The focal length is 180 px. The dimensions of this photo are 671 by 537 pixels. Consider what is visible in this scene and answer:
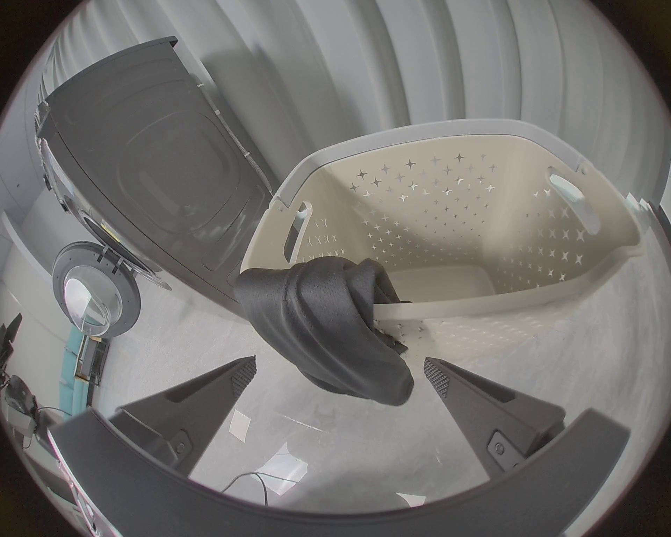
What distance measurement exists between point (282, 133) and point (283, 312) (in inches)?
27.32

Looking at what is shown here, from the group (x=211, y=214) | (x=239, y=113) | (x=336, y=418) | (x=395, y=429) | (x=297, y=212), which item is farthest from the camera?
(x=239, y=113)

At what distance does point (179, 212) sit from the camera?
303 mm

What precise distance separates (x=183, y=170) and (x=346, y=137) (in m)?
0.51

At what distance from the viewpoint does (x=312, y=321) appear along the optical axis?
10.2cm

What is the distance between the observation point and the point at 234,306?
1.437ft

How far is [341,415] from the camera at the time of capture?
33.3 centimetres

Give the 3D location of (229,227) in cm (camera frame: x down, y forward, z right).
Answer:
(-10.6, 42.8, -27.8)

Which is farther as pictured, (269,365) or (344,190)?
(269,365)

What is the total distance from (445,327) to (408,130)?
0.27 meters

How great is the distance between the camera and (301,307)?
0.10 metres

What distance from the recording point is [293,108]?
0.45 meters

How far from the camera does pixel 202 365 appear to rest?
55.1 cm

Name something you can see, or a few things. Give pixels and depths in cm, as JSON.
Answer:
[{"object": "black garment", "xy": [329, 322], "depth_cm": 10.0}, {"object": "basket", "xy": [489, 203], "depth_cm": 26.3}]

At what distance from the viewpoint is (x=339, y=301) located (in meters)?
0.10

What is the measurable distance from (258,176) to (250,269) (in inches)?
19.72

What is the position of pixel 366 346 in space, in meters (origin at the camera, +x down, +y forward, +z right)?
(0.049, 0.108, 0.019)

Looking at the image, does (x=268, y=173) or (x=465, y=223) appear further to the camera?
(x=268, y=173)
